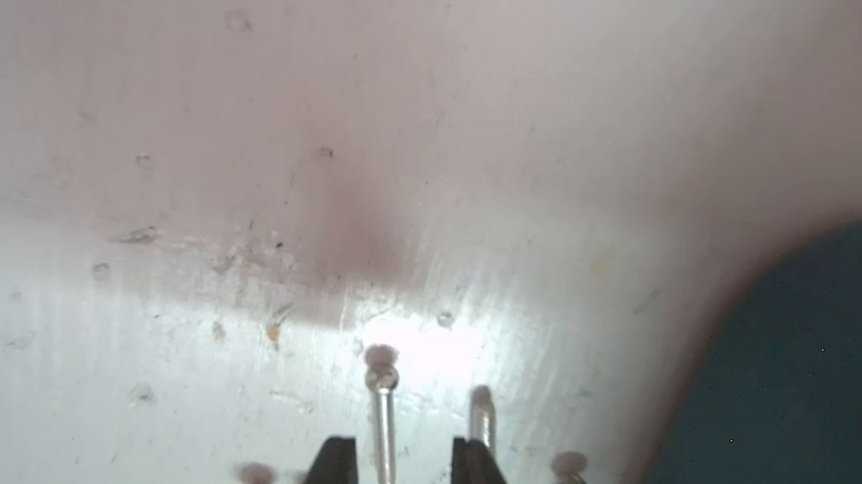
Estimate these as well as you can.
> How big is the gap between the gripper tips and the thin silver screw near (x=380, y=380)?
2.8 centimeters
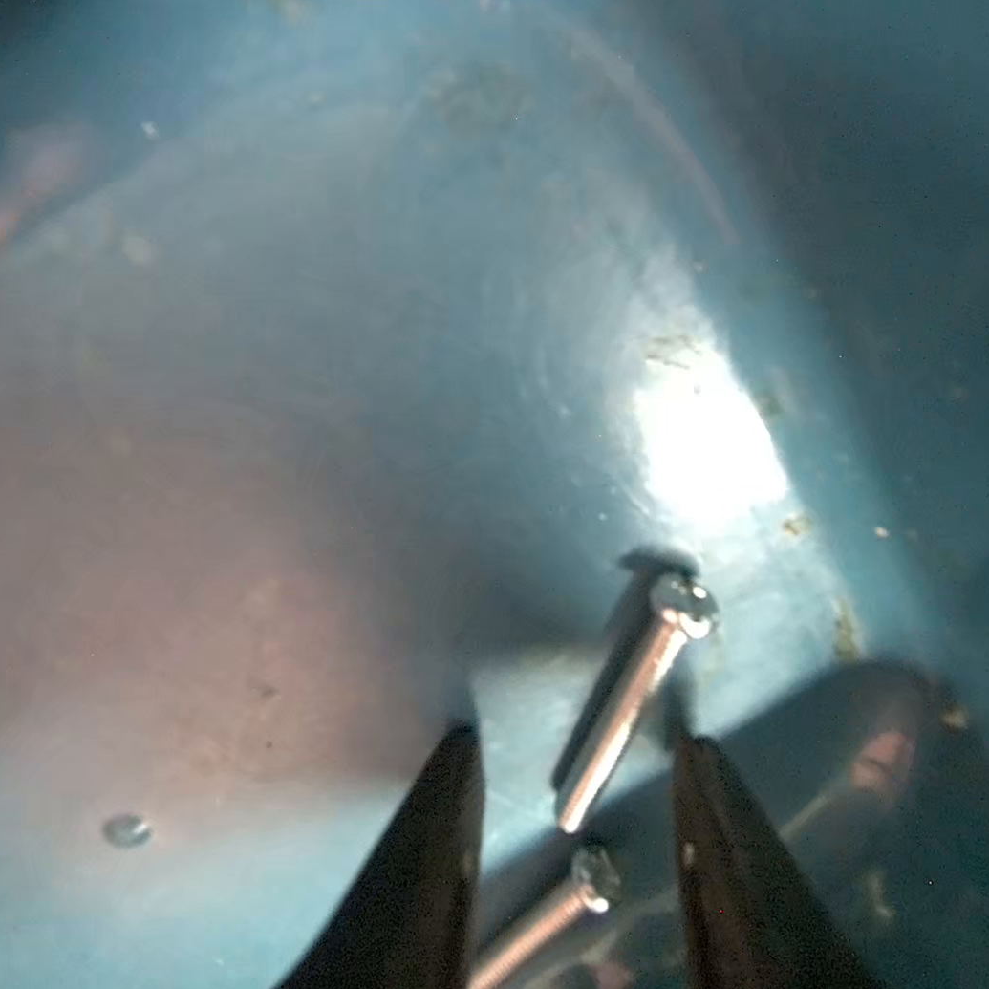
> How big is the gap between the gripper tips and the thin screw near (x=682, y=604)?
3.0 centimeters
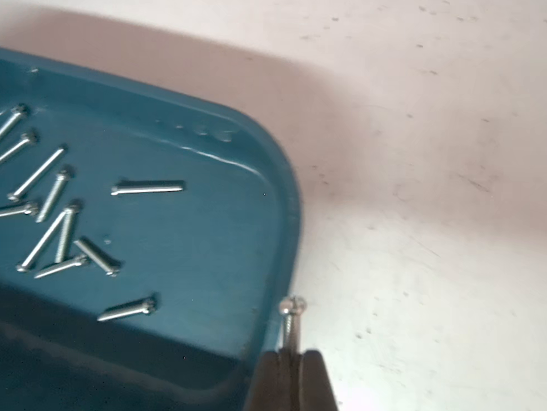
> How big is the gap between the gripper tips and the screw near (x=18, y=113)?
25.6 centimeters
